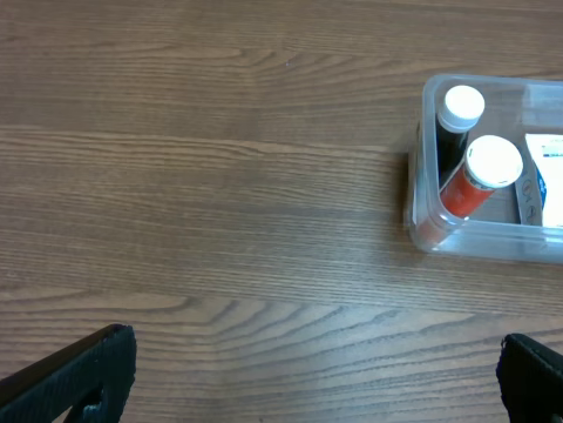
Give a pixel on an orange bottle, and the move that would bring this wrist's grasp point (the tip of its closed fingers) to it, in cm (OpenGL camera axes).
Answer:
[473, 189], offset (11.6, 4.8, -14.0)

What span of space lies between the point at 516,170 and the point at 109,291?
334 millimetres

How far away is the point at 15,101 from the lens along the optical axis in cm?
43.1

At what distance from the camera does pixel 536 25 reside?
1.447ft

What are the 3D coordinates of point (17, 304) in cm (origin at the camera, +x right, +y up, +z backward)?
(-22.8, -8.1, -34.8)

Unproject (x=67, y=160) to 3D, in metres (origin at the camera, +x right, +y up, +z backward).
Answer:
(-0.213, 0.051, -0.400)

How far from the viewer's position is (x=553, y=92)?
29.3 centimetres

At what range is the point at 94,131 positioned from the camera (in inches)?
16.22

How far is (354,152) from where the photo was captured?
0.387 meters

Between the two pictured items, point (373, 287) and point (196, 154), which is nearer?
point (373, 287)

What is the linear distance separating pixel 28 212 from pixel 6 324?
103 mm

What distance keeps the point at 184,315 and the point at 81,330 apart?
0.285ft

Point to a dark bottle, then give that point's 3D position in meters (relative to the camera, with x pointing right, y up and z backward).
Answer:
(452,141), at (0.134, 0.055, -0.287)

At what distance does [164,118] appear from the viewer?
1.357ft

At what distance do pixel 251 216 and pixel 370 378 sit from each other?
0.177 m

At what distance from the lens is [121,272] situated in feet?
1.161

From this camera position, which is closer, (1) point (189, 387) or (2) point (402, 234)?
(1) point (189, 387)

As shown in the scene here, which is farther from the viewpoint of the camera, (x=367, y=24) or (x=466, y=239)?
(x=367, y=24)

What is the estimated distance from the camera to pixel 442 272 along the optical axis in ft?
1.103
